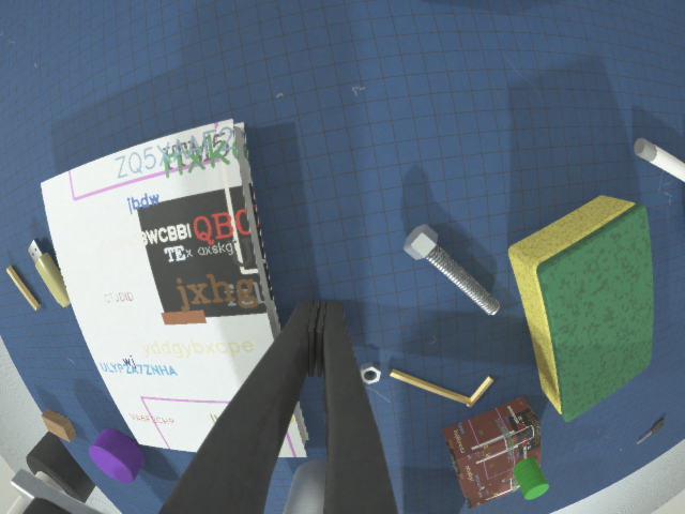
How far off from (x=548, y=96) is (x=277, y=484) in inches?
11.35

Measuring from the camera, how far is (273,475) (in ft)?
0.632

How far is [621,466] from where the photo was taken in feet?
0.675

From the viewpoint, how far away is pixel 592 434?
0.185m

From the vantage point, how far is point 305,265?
0.147m

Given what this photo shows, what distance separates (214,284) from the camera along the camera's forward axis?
0.135 m

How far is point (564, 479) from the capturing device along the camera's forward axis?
0.663 feet

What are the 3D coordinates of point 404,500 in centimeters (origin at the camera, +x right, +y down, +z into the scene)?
(4.7, 18.5, 20.0)

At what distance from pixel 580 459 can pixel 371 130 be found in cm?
30.6

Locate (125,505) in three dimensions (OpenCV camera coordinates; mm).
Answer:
(-237, 272, 232)

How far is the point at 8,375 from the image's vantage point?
135.5cm

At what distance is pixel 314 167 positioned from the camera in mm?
135
